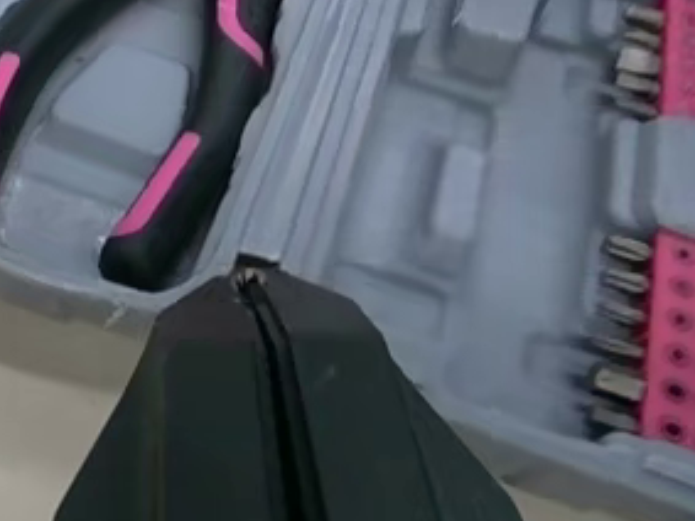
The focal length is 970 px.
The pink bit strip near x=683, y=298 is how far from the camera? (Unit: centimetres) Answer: 20.0 centimetres
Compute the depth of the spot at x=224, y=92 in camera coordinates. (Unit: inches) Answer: 7.6 inches
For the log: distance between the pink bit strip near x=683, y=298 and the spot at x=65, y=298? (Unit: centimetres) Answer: 11.9 centimetres
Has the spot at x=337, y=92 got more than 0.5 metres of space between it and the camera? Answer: no
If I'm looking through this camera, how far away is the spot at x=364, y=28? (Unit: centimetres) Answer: 21.2 centimetres
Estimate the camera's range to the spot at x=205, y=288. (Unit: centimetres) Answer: 9.2 centimetres
